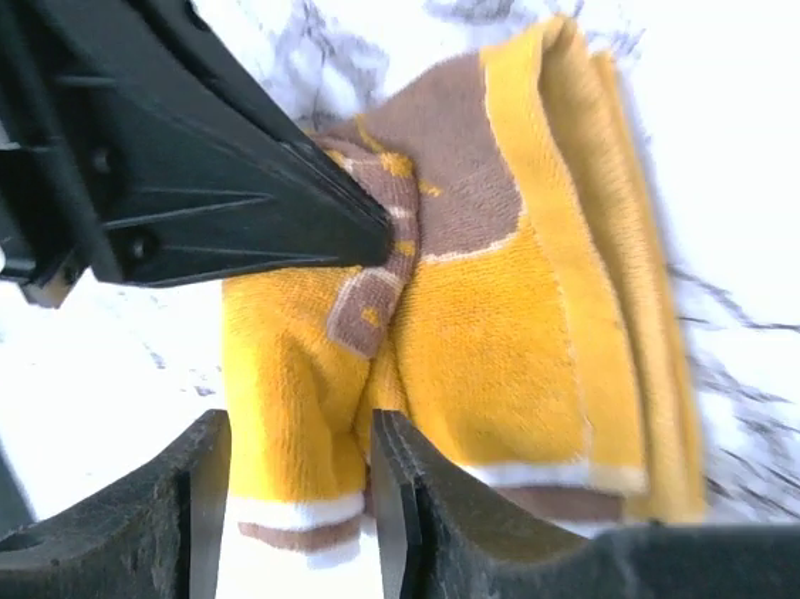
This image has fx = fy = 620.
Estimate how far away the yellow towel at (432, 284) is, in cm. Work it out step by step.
True span ≈ 12.1 cm
Opposite edges: (225, 302), (664, 265)
Span in pixels = √((664 - 225)² + (302 - 265)²) = 441 px
Distance from the camera = focal length × true span / span in pixels = 620 × 12.1 / 441 = 17.0 cm
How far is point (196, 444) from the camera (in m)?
0.115
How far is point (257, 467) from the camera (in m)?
0.173
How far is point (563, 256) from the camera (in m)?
0.156
